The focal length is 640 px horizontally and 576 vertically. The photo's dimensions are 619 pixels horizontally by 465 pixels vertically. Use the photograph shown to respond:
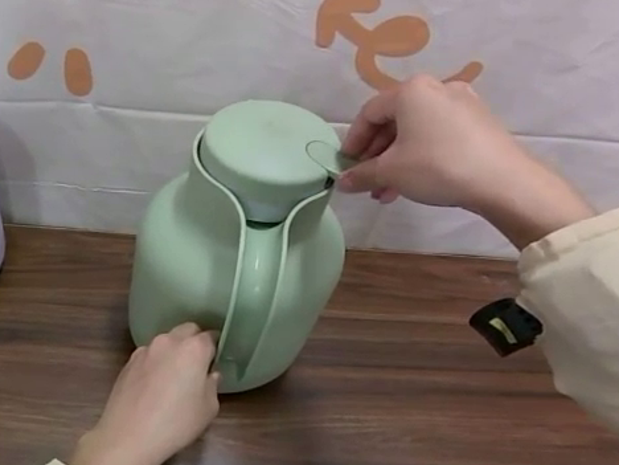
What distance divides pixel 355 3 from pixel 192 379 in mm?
337

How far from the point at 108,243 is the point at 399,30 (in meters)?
0.342

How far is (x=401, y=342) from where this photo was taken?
0.661m

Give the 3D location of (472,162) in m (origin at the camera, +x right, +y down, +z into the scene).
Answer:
(0.070, -0.033, 0.316)

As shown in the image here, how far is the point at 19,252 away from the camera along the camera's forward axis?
23.81 inches

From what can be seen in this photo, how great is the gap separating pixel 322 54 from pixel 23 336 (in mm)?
372

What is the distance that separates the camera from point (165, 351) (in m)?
0.366

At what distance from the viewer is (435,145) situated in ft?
1.057

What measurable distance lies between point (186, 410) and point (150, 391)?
0.078 ft

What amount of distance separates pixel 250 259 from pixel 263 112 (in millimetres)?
106

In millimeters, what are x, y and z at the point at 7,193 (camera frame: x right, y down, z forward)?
(-302, -47, 601)

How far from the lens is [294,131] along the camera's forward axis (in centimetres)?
40.7

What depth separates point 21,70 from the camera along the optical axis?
1.628 feet

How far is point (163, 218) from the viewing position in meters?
0.444

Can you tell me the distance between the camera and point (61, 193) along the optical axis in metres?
0.610

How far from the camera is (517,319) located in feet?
1.030

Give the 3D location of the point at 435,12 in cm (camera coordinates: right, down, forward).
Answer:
(8.8, -17.9, 52.9)
